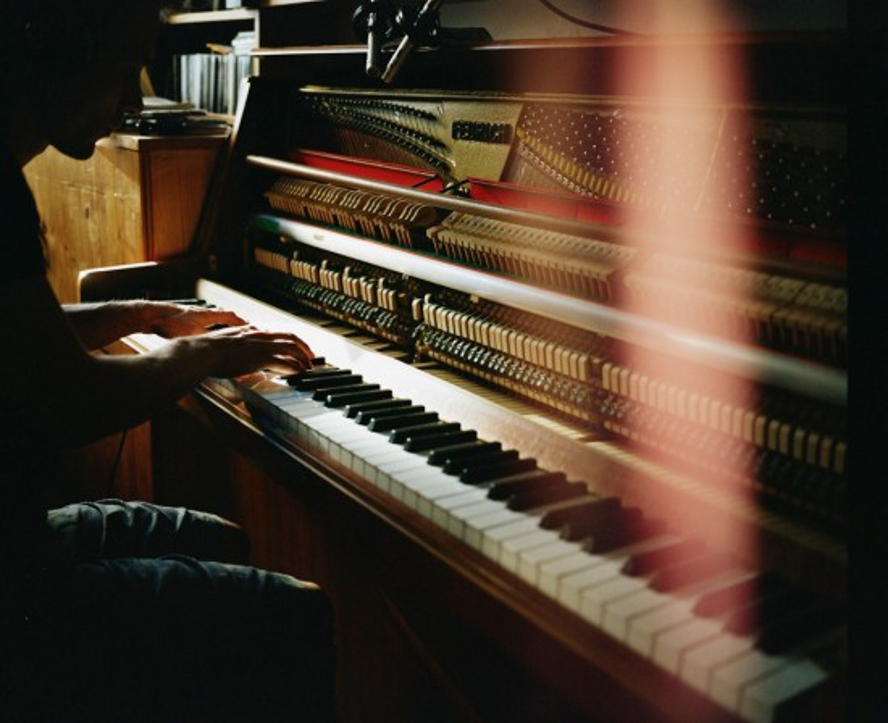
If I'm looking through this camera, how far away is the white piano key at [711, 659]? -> The depth is 1.005 m.
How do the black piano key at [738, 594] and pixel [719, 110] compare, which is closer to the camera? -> The black piano key at [738, 594] is nearer.
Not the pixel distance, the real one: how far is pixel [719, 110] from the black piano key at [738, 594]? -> Estimated: 0.454 m.
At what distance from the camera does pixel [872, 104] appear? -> Around 0.942 m.
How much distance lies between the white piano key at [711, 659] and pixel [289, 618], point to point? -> Somewhere around 0.448 m.
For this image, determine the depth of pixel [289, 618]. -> Around 1.319 m.
